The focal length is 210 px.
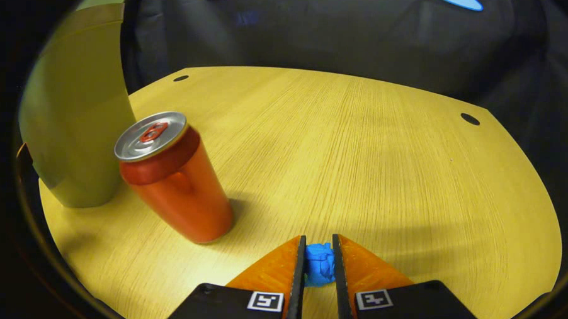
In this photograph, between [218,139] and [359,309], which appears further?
[218,139]

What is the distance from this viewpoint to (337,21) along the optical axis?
16.56 inches

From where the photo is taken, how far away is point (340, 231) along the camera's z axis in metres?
0.17

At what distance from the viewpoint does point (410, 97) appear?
40.9 centimetres

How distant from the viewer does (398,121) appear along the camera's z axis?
318 mm

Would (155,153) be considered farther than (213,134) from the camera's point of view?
No

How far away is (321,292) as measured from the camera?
12.6cm

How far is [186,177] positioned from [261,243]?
0.309ft

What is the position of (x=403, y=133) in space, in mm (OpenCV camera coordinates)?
(187, -49, 288)

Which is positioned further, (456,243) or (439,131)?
(439,131)

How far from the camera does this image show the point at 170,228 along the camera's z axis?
0.599ft

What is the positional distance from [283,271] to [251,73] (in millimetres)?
603

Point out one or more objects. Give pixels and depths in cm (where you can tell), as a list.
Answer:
- wooden desk [368,160]: 24.4 cm
- blue crumpled paper [318,262]: 11.1 cm
- green bin [75,109]
- red pop can [174,179]: 11.3 cm

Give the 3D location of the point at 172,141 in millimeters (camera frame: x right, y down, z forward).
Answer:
(-66, -13, 108)

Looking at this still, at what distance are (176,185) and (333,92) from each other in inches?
15.71

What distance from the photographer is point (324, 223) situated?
0.589ft

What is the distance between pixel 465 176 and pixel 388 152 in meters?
0.12

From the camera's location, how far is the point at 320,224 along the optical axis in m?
0.18
